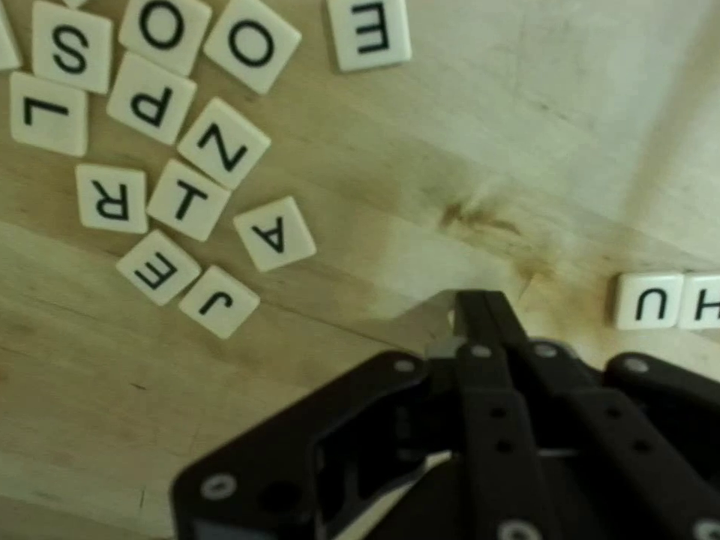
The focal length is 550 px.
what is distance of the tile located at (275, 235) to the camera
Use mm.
I'd say 162 mm.
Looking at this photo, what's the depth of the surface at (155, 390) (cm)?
Close to 19.2 cm.
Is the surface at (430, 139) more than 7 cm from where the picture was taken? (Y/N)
Y
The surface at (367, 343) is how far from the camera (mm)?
Roughly 181 mm.
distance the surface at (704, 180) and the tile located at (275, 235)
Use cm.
I get 12.4 cm.
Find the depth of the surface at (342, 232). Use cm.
Depth: 16.5 cm.
